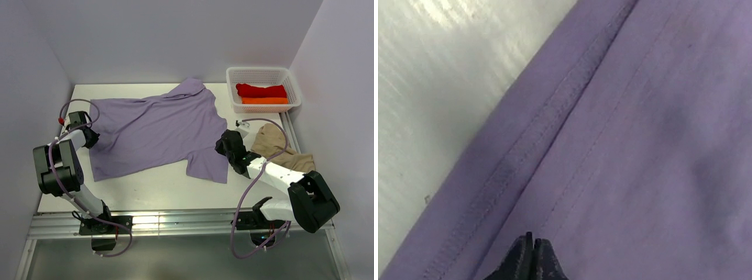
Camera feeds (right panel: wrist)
Q1. how much to nudge the hand left or right for the stitched hem at [521, 149]
Report lengths in mm.
A1. 5 to the left

Q2. How far forward is the stitched hem at [521, 149], measured from the fingertips along where the gripper points? Report lengths in mm. Number only.
A2. 26

